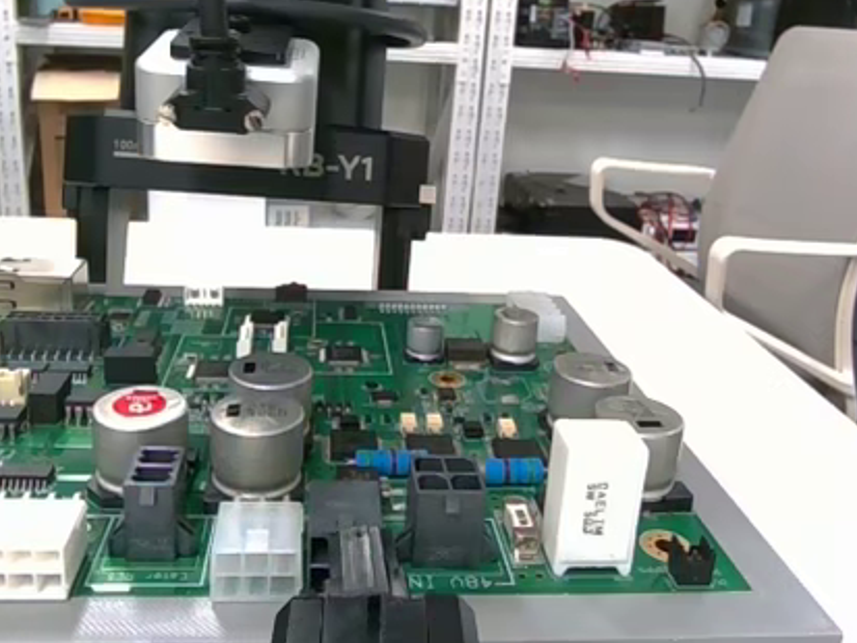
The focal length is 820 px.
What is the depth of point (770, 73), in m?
1.590
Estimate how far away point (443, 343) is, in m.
0.244
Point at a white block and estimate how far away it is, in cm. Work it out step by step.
Pixel: (594, 488)
Opposite edges: (588, 568), (601, 419)
Size in the image = √((601 - 588)² + (568 - 419)²) = 150 px
Physical size ≈ 2.8 cm
Depth = focal length × physical size / size in the image = 820 × 2.8 / 150 = 15.3 cm
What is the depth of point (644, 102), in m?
2.916
